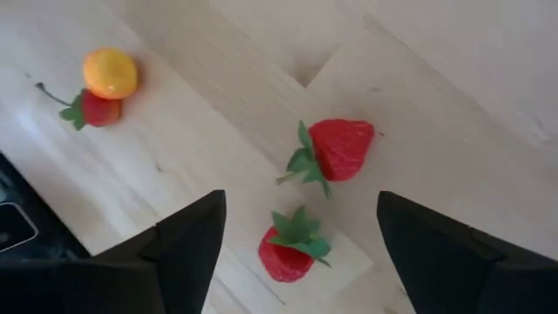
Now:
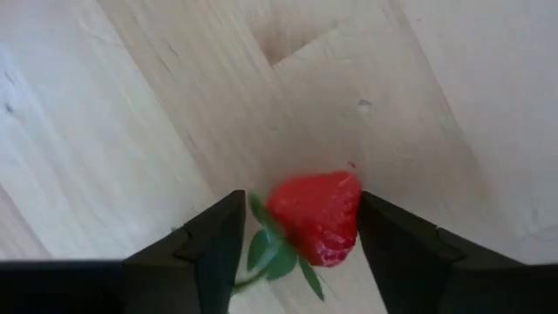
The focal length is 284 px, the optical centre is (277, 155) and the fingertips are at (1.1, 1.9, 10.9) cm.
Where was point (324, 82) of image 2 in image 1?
[342, 85]
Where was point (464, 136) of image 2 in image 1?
[462, 91]
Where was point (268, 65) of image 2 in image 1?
[303, 88]
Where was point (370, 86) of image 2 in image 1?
[375, 78]
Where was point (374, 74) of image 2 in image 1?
[374, 69]
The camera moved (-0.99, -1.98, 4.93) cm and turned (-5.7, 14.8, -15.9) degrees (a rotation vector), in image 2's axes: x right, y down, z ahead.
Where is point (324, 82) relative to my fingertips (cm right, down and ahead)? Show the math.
In image 1: (342, 85)
Lens distortion: small
Without the rotation = (342, 85) rotated by (5.7, -14.8, 15.9) degrees = (289, 68)
Shift in x = 289 - 324 = -35 px
Pixels from centre = 289 - 277 = 12 px
Depth = (focal length · move right - pixels from centre · move ahead) / shift = (284 · (-0.99) - 12 · 4.93) / (-35) = (-281.16 - 59.16) / (-35) = -340.32 / (-35) = 9.7 cm
Right of the camera = (x - centre x) · depth / focal length = (324 - 277) · 9.7 / 284 = 1.6 cm
Down from the camera = (y - centre y) · depth / focal length = (82 - 155) · 9.7 / 284 = -2.5 cm
Offset = (right, down, depth) - fingertips = (1.6, -2.5, 9.7) - (1.1, 1.9, 10.9) = (0.5, -4.4, -1.2) cm
Between the fingers? no
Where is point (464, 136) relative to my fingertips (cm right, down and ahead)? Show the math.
In image 1: (462, 91)
Lens distortion: small
Without the rotation = (462, 91) rotated by (5.7, -14.8, 15.9) degrees = (386, 109)
Shift in x = 386 - 464 = -78 px
Pixels from centre = 386 - 277 = 109 px
Depth = (focal length · move right - pixels from centre · move ahead) / shift = (284 · (-0.99) - 109 · 4.93) / (-78) = (-281.16 - 537.37) / (-78) = -818.53 / (-78) = 10.5 cm
Right of the camera = (x - centre x) · depth / focal length = (464 - 277) · 10.5 / 284 = 6.9 cm
Down from the camera = (y - centre y) · depth / focal length = (136 - 155) · 10.5 / 284 = -0.7 cm
Offset = (right, down, depth) - fingertips = (6.9, -0.7, 10.5) - (1.1, 1.9, 10.9) = (5.8, -2.6, -0.4) cm
Between the fingers? no
